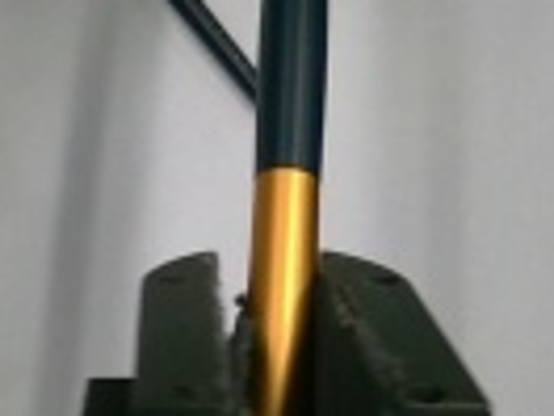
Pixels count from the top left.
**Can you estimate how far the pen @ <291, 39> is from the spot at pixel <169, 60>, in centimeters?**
Best guess: 12.7 centimeters.

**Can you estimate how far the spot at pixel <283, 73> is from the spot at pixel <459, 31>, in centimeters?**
Best guess: 14.3 centimeters.

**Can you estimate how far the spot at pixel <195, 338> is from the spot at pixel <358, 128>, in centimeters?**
Best guess: 13.9 centimeters.

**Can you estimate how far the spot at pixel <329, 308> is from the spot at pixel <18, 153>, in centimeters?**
Best guess: 13.3 centimeters.

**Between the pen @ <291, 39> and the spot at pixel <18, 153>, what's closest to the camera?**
The pen @ <291, 39> is nearer the lens.

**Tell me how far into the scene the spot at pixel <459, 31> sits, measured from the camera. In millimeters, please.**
Approximately 232 millimeters.

